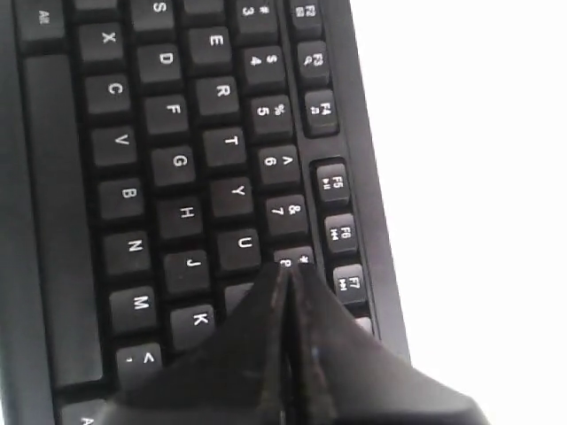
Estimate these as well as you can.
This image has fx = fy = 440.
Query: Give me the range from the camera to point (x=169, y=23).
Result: roughly 0.161 m
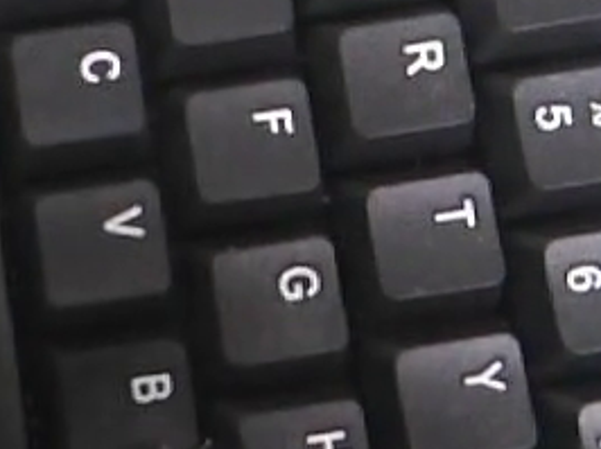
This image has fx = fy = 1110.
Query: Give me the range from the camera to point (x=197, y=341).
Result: roughly 0.126 m
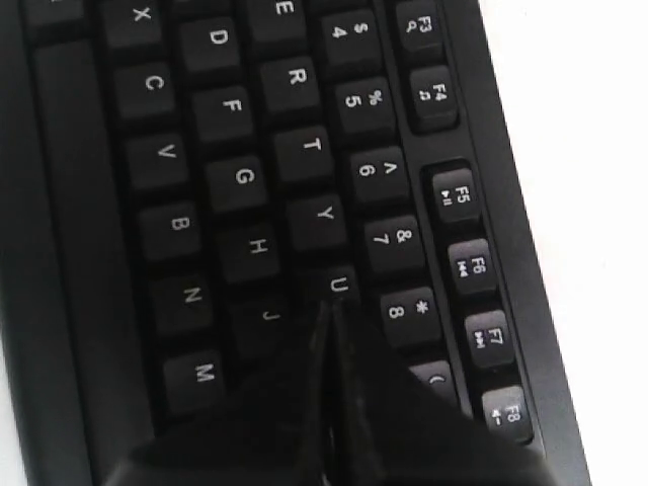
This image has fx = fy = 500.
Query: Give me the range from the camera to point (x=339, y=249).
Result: roughly 0.131 m
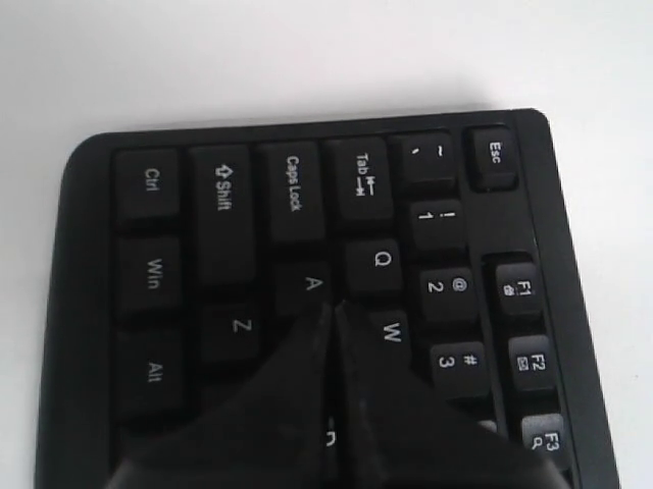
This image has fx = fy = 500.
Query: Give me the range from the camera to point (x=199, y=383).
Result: roughly 0.124 m
